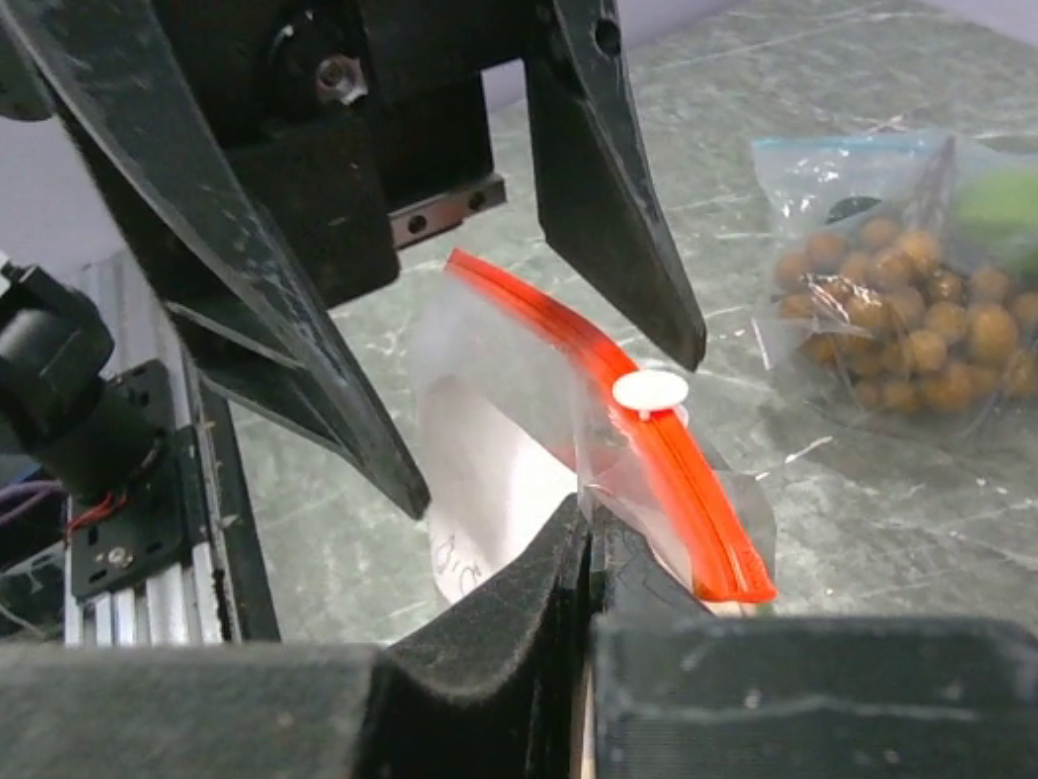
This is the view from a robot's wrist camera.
Question: How wide do my fingers need to spread to hold the tan round fruit at (993,331)? Use m.
Answer: 0.024 meters

Question: Calculate the distance from the orange strip at (728,574) to the tan round fruit at (993,331).
A. 0.318 meters
B. 0.219 meters
Answer: A. 0.318 meters

